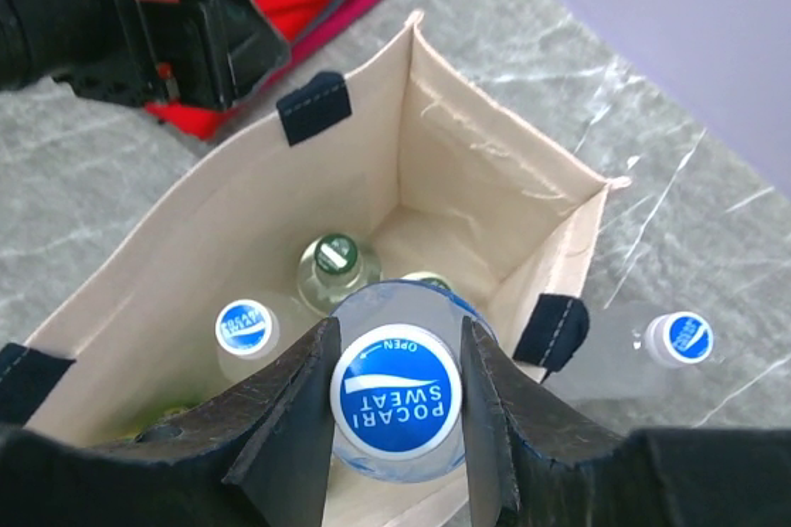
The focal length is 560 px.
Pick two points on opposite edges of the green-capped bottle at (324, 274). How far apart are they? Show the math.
Actual size ~ 5.8 cm
Edge pixels: (299, 291), (368, 246)
Apparent size = sqrt((368 - 299)**2 + (291 - 246)**2) = 82 px
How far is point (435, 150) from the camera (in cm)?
36.9
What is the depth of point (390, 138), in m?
0.376
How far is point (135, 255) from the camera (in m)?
0.256
